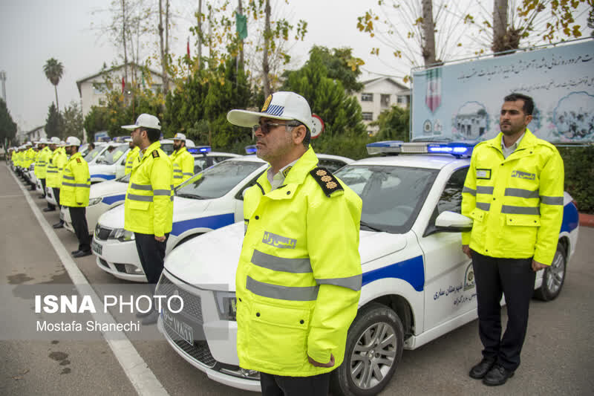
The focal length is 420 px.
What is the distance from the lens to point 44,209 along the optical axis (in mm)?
11992

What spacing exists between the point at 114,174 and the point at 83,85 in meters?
60.1

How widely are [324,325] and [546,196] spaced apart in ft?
6.90

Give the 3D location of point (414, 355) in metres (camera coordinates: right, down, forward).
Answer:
(0.97, 1.29, 3.42)

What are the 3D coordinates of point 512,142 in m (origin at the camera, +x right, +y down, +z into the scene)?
(1.57, -0.41, 3.04)

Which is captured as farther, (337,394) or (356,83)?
(356,83)

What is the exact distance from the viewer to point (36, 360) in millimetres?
3488

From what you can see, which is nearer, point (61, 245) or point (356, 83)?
point (61, 245)

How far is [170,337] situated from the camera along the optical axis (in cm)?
308

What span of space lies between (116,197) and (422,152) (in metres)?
5.65

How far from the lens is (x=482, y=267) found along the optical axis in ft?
10.1

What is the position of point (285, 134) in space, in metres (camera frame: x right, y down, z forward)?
(-0.05, -0.28, 1.82)

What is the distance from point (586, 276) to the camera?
17.2 ft

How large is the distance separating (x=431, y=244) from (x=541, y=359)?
137 centimetres

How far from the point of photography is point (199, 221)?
5051mm

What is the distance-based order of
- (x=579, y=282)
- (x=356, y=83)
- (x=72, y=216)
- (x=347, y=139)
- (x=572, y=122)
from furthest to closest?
(x=356, y=83) > (x=347, y=139) > (x=572, y=122) > (x=72, y=216) > (x=579, y=282)

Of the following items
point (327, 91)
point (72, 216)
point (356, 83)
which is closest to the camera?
point (72, 216)

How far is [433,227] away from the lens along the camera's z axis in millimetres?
3201

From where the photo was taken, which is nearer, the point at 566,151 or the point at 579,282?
the point at 579,282

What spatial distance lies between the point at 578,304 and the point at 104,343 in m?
4.73

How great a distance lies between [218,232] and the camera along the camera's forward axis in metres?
3.74

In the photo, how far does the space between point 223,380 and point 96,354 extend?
63.4 inches

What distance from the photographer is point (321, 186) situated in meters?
1.67
